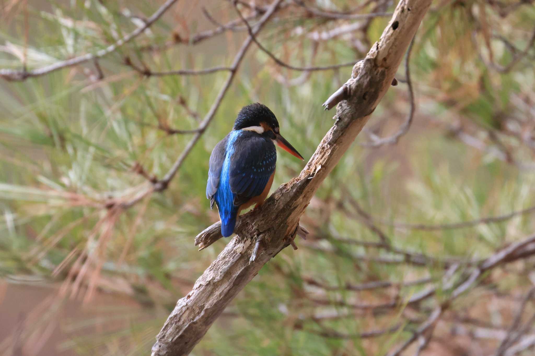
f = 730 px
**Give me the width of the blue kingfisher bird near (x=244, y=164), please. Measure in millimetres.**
The blue kingfisher bird near (x=244, y=164): about 60 millimetres.

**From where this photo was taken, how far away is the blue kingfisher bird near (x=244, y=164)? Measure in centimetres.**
Approximately 65.5 centimetres.

